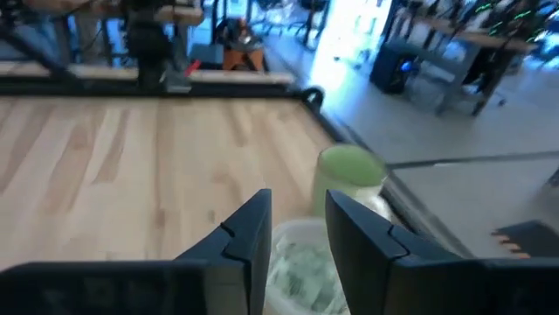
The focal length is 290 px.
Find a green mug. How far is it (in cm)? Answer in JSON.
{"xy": [350, 171], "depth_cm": 38.3}
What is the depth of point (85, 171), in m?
0.422
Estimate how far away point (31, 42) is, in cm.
54.0
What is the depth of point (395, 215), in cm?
42.5
